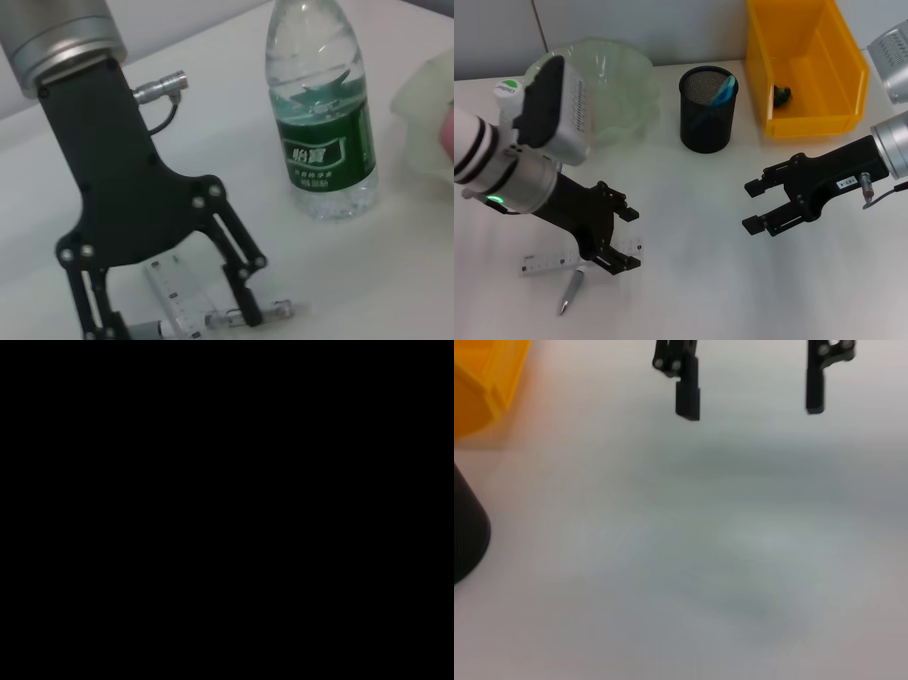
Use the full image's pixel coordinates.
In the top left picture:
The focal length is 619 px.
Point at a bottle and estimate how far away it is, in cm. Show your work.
Location: (322, 122)
Endpoints: (273, 112), (367, 100)
Size in the image = sqrt((367 - 273)**2 + (112 - 100)**2) = 95 px
Actual size ~ 5.8 cm
Depth = focal length * actual size / size in the image = 619 * 5.8 / 95 = 37.8 cm
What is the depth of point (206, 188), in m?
0.291
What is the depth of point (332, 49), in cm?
36.4
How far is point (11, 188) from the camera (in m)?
0.630
